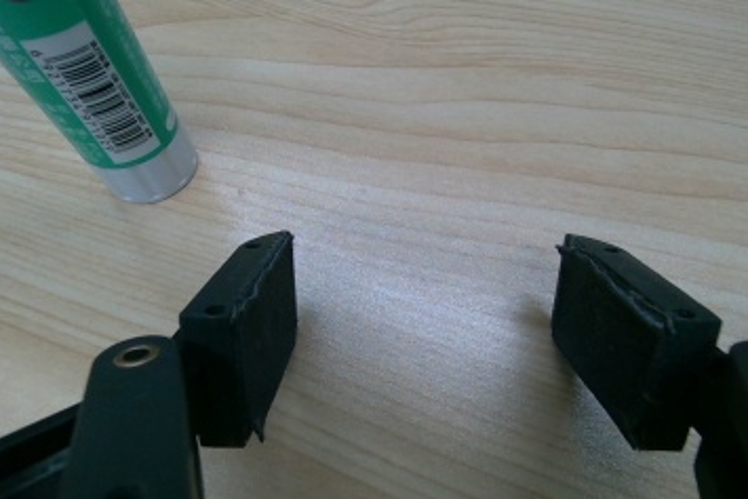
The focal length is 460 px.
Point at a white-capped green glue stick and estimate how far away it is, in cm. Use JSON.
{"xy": [62, 43], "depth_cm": 8.3}
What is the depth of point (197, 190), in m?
0.125
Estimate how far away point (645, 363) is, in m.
0.065
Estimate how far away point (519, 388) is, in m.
0.100
